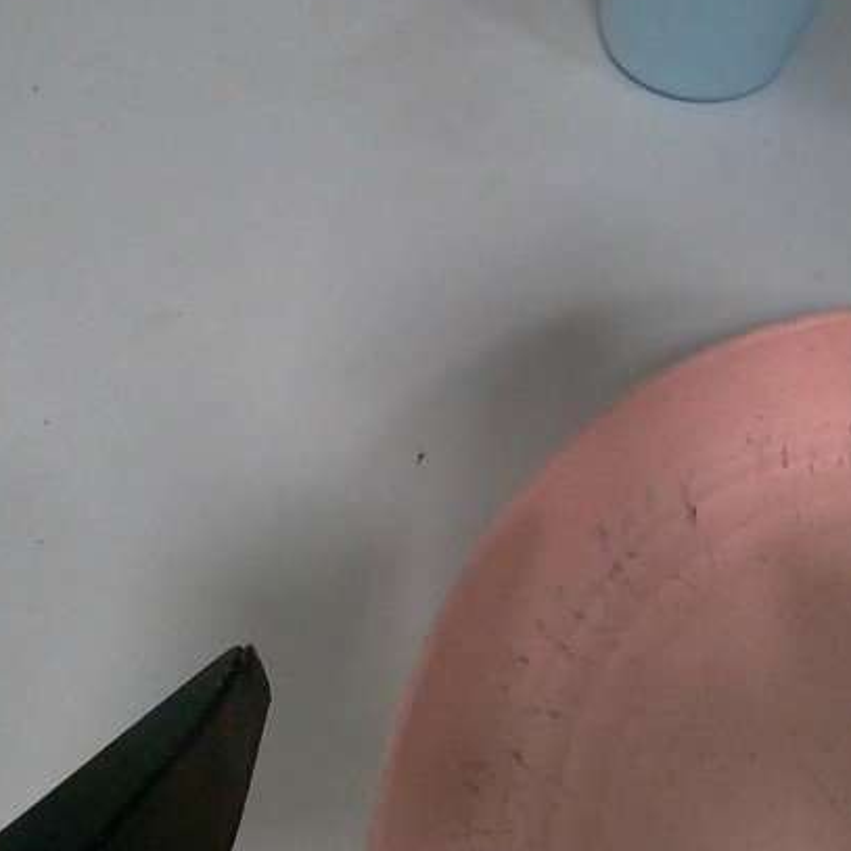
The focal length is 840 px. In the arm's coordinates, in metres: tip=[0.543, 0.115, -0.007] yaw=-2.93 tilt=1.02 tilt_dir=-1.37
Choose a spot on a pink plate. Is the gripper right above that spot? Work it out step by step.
Pink plate: at (826, 659)
Where the gripper would land: (546, 749)
Offset right in the picture ≈ 0.058 m
Offset up in the picture ≈ 0.019 m
Picture right, in the arm's axes = (cos(yaw), sin(yaw)) = (cos(-2.93), sin(-2.93)) = (-0.978, -0.210)
Picture up, in the arm's axes = (-sin(yaw), cos(yaw)) = (0.210, -0.978)
Move = offset right × picture right + offset up × picture up = 0.058 × (-0.978, -0.210) + 0.019 × (0.210, -0.978) = (-0.053, -0.031) m
New position = tip + move = (0.543, 0.115) + (-0.053, -0.031) = (0.490, 0.084) m
Length of the move = √((-0.053)² + (-0.031)²) = 0.061 m
Lined up (within 0.02 m)? 0.061 ≥ 0.02, so no
